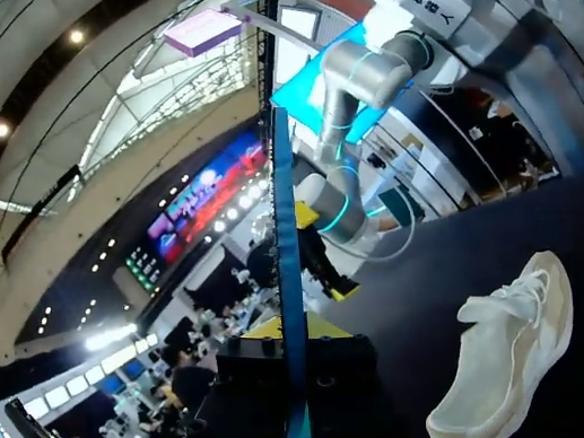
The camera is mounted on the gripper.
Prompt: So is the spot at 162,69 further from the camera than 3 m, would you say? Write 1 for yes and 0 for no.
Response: 1

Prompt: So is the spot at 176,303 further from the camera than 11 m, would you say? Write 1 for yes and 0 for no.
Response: 0

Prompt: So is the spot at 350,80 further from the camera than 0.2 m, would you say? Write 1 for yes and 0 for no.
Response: 1

